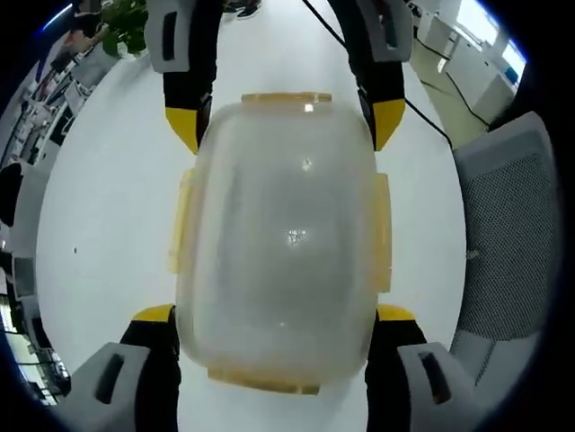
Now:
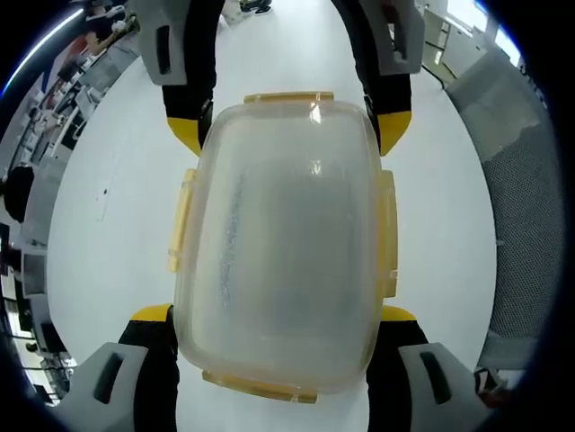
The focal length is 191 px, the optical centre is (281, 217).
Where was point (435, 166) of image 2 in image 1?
[394, 301]
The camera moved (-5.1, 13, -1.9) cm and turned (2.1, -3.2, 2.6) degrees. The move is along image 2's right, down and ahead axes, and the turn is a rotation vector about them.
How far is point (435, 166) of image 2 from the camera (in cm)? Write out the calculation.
Match in image 1: (394, 301)
Lens distortion: too large to triangulate
Depth ≈ 14.8 cm
